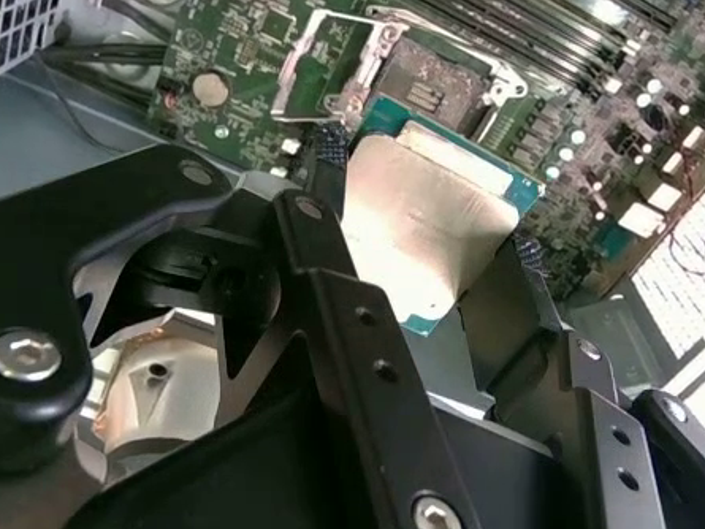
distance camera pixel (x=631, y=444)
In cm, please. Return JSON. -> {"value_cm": 9.1}
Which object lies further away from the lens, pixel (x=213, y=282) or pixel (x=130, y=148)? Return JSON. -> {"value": "pixel (x=130, y=148)"}
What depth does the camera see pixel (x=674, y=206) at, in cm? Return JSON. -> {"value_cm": 36.6}
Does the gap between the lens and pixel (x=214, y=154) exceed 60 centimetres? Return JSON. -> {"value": false}
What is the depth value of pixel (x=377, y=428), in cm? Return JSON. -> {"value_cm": 6.9}
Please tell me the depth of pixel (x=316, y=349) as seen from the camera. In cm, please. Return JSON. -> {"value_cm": 8.3}
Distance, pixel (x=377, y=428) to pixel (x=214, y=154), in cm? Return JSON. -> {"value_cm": 34.4}
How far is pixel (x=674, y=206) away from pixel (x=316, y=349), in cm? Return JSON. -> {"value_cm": 34.7}
